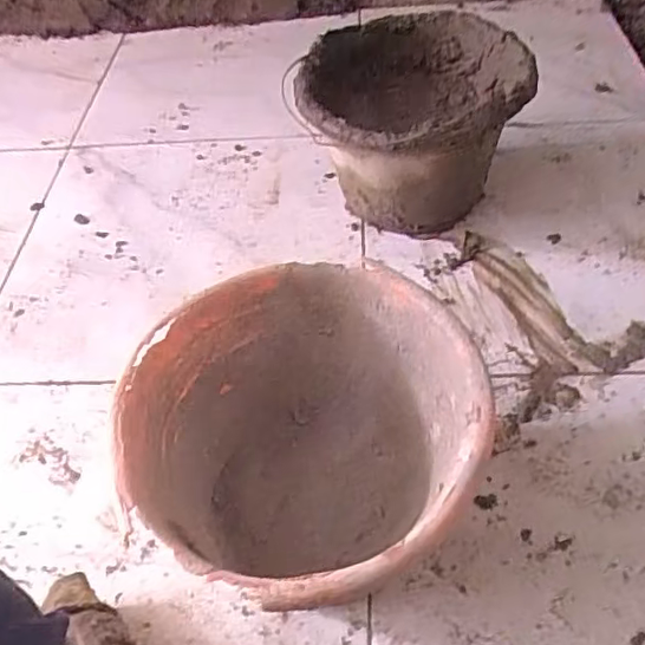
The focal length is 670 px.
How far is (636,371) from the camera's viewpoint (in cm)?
61.0

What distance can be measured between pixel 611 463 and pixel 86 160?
0.727m

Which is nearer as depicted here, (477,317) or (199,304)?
(199,304)

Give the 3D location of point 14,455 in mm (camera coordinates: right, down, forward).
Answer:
(-271, 117, 592)

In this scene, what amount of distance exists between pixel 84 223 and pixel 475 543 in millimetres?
573

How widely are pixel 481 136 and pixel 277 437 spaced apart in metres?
0.334

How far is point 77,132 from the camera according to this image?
926 mm

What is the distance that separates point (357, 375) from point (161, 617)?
0.233m

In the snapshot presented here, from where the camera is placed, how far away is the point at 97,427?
0.609 meters

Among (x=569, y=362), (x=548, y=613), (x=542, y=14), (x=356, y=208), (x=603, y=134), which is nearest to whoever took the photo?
(x=548, y=613)

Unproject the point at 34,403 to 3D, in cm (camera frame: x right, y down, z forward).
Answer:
(-27.2, 7.6, 63.4)

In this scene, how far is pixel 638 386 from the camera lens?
1.962ft

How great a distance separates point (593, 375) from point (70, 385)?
1.610 feet

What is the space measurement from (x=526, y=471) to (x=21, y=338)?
51.0 cm

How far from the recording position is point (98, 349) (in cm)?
66.9

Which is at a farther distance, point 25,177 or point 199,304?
point 25,177

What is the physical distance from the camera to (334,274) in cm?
50.7

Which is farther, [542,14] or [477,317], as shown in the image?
[542,14]

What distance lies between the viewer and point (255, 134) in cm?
90.1

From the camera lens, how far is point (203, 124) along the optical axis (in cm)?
92.1

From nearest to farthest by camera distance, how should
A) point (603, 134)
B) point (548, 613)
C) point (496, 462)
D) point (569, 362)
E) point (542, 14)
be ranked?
point (548, 613) → point (496, 462) → point (569, 362) → point (603, 134) → point (542, 14)

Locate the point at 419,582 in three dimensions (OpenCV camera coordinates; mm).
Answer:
(72, 193, 495)

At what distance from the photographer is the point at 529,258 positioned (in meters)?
0.703
